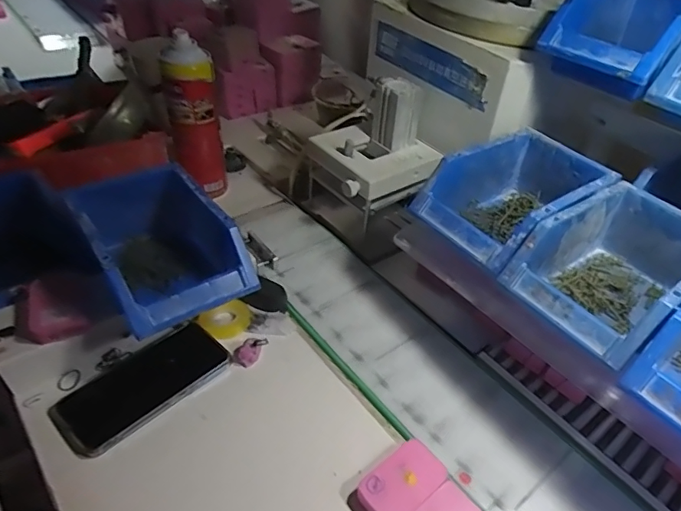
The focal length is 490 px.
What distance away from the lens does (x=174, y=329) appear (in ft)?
1.748

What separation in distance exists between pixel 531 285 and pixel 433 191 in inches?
5.56

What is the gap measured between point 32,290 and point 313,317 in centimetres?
26.9

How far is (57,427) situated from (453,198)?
1.403ft

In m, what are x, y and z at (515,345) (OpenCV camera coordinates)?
(0.193, 0.099, 0.528)

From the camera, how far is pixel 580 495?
408mm

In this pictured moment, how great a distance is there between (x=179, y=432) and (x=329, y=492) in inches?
5.72

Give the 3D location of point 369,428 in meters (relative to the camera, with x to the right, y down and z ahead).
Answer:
(0.028, 0.163, 0.458)

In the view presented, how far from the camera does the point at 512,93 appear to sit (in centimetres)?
55.5

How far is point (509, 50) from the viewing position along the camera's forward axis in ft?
1.820

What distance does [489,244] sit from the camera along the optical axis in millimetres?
442

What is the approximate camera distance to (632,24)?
22.55 inches

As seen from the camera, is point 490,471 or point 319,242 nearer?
point 490,471

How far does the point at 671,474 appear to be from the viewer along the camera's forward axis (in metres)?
0.429

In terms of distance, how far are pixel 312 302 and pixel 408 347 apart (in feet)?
0.395

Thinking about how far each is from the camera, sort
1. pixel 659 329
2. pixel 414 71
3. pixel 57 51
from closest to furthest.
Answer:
1. pixel 659 329
2. pixel 414 71
3. pixel 57 51

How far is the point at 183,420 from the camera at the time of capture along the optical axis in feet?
1.509

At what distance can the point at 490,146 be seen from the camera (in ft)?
1.678

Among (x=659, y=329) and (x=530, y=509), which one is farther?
(x=530, y=509)

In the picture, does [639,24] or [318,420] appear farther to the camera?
[639,24]

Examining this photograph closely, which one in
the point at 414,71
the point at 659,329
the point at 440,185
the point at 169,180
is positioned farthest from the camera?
the point at 414,71

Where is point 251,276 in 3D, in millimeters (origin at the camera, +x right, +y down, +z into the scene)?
(-87, 21, 500)

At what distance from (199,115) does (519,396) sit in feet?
1.655
